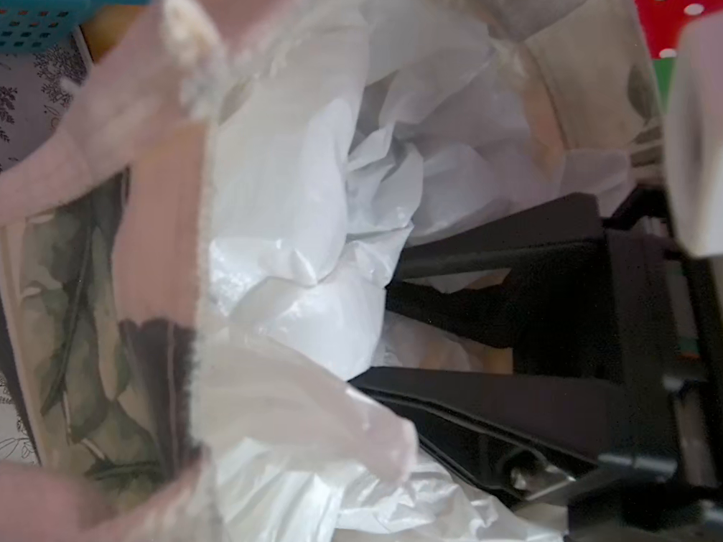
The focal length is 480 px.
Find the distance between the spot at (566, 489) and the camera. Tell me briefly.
The spot at (566, 489) appears at a camera distance of 15.1 cm.

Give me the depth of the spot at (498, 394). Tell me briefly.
The distance from the camera to the spot at (498, 394) is 14.5 cm.

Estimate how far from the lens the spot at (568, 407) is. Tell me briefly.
The z-distance from the camera to the spot at (568, 407) is 14.2 cm.

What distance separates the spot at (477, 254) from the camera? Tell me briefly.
Measured from the camera, the spot at (477, 254) is 16.7 cm away.

